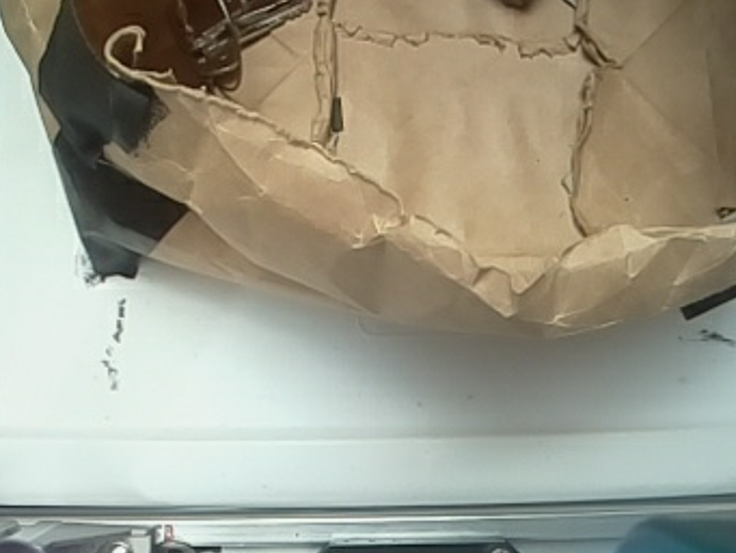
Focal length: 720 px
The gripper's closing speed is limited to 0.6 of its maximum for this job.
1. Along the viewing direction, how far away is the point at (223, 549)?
264 millimeters
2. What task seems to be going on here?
Possibly picking or sorting small items
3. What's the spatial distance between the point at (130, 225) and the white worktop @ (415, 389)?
123 millimeters
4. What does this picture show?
It shows a crumpled brown paper container with divided sections and black tape, sitting on a white surface.
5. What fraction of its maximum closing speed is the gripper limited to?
The gripper is limited to 0.6 of its maximum closing speed.
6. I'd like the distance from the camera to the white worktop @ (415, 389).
276 millimeters
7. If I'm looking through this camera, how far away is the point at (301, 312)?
279 millimeters
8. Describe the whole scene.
A brown paper container with wrinkled edges and raised dividers sits on a white surface, with black tape at its left side. Some shiny, wiry-looking items lie in a dark brown area at the upper left, while the middle section looks mostly empty. Parts of what looks like metal equipment run along the bottom edge of the view.
